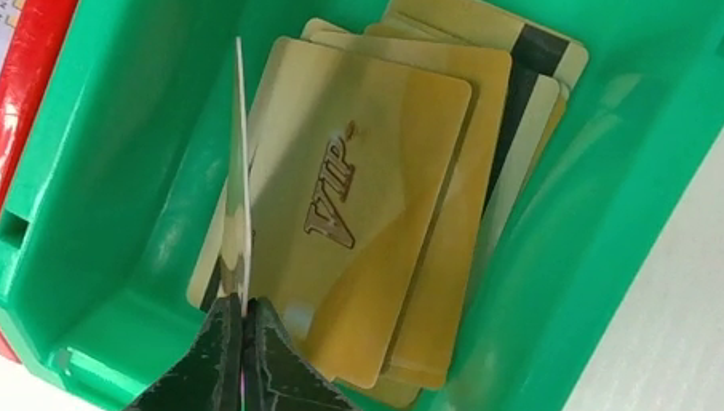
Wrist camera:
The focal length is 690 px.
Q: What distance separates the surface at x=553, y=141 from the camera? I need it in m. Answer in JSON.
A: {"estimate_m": 0.191}
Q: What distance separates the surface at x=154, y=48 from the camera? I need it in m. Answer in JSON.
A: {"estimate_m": 0.153}
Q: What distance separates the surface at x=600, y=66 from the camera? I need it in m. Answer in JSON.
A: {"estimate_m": 0.189}
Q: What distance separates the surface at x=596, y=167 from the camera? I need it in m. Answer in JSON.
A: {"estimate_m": 0.153}
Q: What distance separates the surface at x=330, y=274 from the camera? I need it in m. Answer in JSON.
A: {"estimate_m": 0.194}
